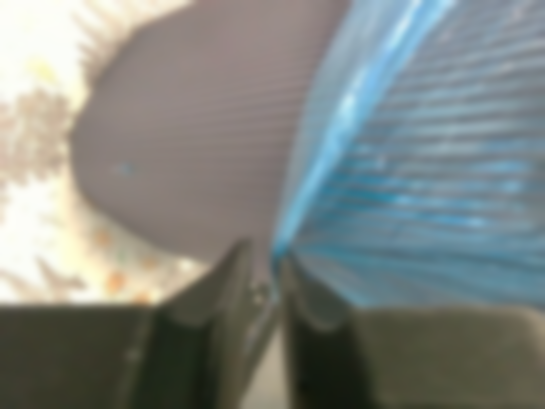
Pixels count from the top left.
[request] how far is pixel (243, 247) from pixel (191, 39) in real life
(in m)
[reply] 0.131 m
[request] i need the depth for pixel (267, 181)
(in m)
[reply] 0.144 m
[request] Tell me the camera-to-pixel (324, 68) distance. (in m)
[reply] 0.130 m
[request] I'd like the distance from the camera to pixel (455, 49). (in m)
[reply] 0.106 m
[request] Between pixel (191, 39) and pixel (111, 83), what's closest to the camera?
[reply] pixel (191, 39)
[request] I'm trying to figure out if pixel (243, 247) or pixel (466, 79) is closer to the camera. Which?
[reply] pixel (466, 79)
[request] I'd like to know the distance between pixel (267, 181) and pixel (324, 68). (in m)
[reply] 0.050 m
